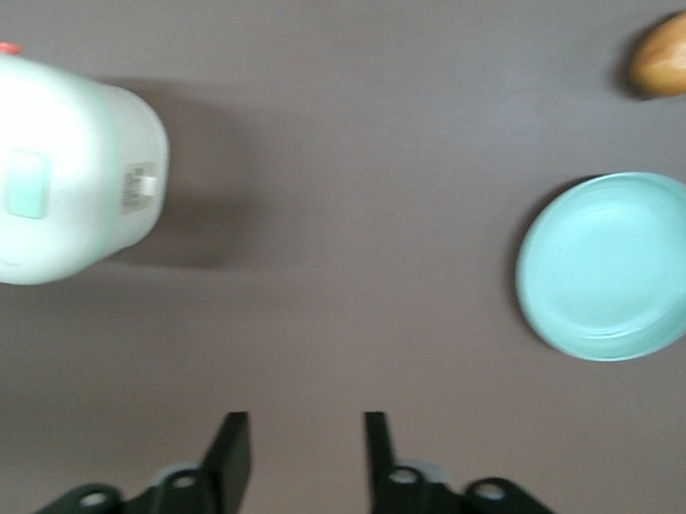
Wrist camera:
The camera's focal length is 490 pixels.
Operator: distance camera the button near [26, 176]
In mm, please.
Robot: 322 millimeters
